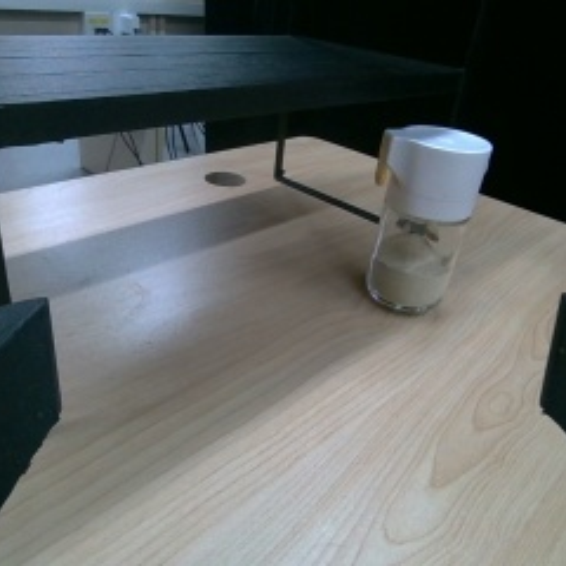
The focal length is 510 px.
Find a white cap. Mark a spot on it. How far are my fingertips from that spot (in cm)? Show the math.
Where the fingertips would meet: at (291, 312), depth ≈ 11.2 cm
White cap: at (435, 156), depth ≈ 38.1 cm
Forward = object depth - fingertip depth = 38.1 - 11.2 = 26.9 cm
Right of the fingertips ≈ 13.3 cm
Down from the fingertips ≈ -10.1 cm
Distance = √(forward² + right² + down²) = √(26.9² + 13.3² + (-10.1)²) = 31.7 cm
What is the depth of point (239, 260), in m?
0.55
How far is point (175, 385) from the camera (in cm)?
36.7
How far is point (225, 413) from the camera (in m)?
0.35
